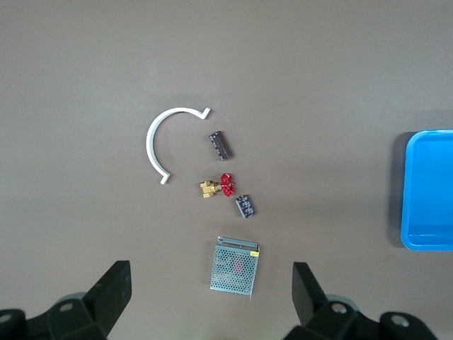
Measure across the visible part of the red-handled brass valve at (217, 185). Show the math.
Actual size ~ 7.6 cm
Edge pixels: (200, 186), (233, 185)
Size in pixels = sqrt((233 - 200)**2 + (186 - 185)**2) = 33 px
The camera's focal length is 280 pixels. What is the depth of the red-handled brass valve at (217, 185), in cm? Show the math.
Depth = focal length * actual size / size in pixels = 280 * 7.6 / 33 = 64.5 cm
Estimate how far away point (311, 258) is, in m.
0.651
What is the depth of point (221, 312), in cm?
68.5
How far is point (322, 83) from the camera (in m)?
0.591
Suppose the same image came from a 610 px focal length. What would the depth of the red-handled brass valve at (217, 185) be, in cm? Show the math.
Depth = focal length * actual size / size in pixels = 610 * 7.6 / 33 = 140.5 cm
